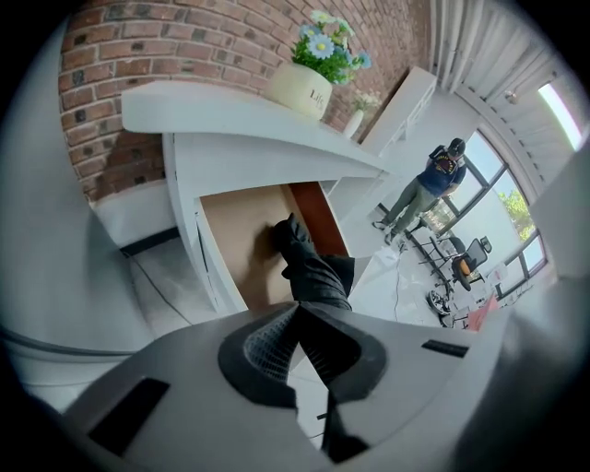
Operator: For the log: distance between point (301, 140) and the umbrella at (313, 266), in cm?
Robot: 15.1 centimetres
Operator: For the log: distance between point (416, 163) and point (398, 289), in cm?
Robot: 204.3 centimetres
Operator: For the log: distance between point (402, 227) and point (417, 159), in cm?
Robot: 126.7 centimetres
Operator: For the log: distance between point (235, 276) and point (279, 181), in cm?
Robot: 19.4 centimetres
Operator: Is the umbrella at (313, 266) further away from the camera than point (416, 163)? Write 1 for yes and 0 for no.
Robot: 0
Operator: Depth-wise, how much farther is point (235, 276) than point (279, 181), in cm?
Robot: 6.7 centimetres more distance.
